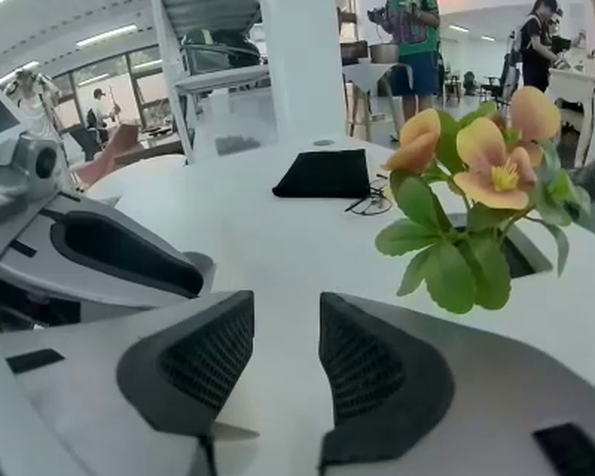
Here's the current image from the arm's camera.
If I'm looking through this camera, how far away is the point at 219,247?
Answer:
It's 253 mm away.
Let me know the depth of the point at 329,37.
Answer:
That's 639 mm.
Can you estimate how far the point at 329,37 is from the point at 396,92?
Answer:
Roughly 1181 mm in a straight line.
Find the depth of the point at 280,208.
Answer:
Approximately 307 mm.
